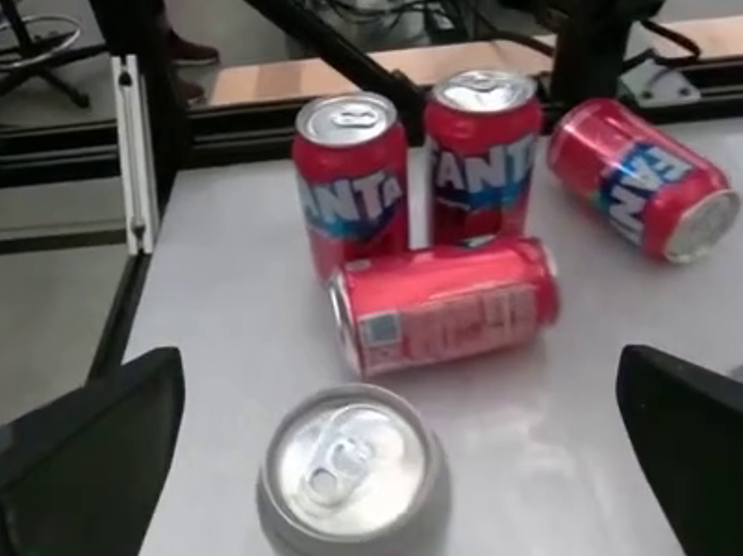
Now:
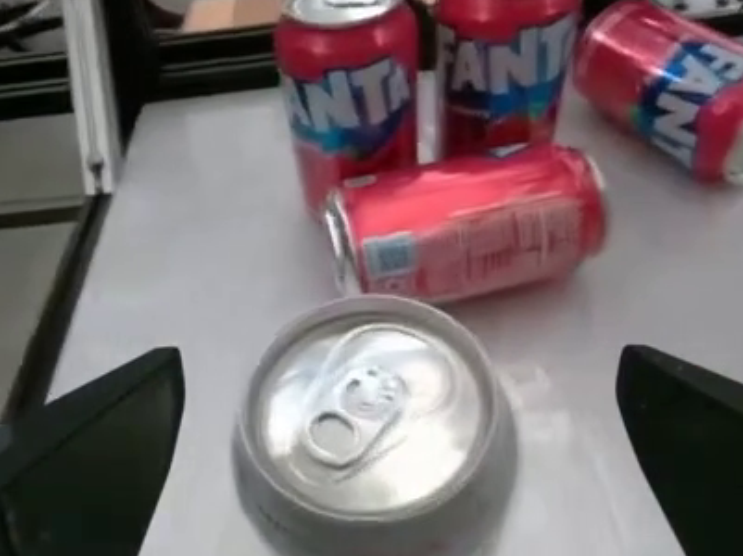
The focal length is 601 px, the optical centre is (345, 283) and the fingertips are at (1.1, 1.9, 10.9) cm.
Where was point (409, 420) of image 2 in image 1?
[375, 474]
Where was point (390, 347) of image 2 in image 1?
[365, 422]
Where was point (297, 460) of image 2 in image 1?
[300, 499]
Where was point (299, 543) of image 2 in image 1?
[300, 555]
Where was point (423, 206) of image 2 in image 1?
[408, 289]
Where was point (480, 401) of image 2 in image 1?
[423, 462]
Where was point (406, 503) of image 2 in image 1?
[373, 530]
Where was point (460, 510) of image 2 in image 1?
[409, 534]
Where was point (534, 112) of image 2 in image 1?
[505, 204]
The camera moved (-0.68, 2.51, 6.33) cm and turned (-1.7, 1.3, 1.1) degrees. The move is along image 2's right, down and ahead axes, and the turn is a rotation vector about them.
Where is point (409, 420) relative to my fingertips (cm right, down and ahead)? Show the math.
Match in image 1: (375, 474)
Lens distortion: small
With the camera's turn undone = (375, 474) rotated by (1.7, -1.3, -1.1) degrees = (365, 454)
Disparity in x = 365 − 409 = -44 px
Pixels from centre = 365 − 345 = 20 px
Depth = (focal length × move right − pixels from centre × move ahead) / disparity = (601 × (-0.68) − 20 × 6.33) / (-44) = (-408.68 − 126.6) / (-44) = -535.28 / (-44) = 12.2 cm
Right of the camera = (x − centre x) × depth / focal length = (409 − 345) × 12.2 / 601 = 1.3 cm
Down from the camera = (y − centre y) × depth / focal length = (420 − 283) × 12.2 / 601 = 2.8 cm
From the fingertips = (right, down, depth) − fingertips = (1.3, 2.8, 12.2) − (1.1, 1.9, 10.9) = (0.2, 0.9, 1.3) cm
Between the fingers? maybe
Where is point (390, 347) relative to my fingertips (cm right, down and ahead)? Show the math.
Match in image 1: (365, 422)
Lens distortion: small
With the camera's turn undone = (365, 422) rotated by (1.7, -1.3, -1.1) degrees = (354, 403)
Disparity in y = 403 − 347 = 56 px
Pixels from centre = 403 − 283 = 120 px
Depth = (focal length × move down − pixels from centre × move ahead) / disparity = (601 × 2.51 − 120 × 6.33) / 56 = (1508.51 − 759.6) / 56 = 748.91 / 56 = 13.4 cm
Right of the camera = (x − centre x) × depth / focal length = (390 − 345) × 13.4 / 601 = 1.0 cm
Down from the camera = (y − centre y) × depth / focal length = (347 − 283) × 13.4 / 601 = 1.4 cm
From the fingertips = (right, down, depth) − fingertips = (1.0, 1.4, 13.4) − (1.1, 1.9, 10.9) = (-0.1, -0.5, 2.5) cm
Between the fingers? no
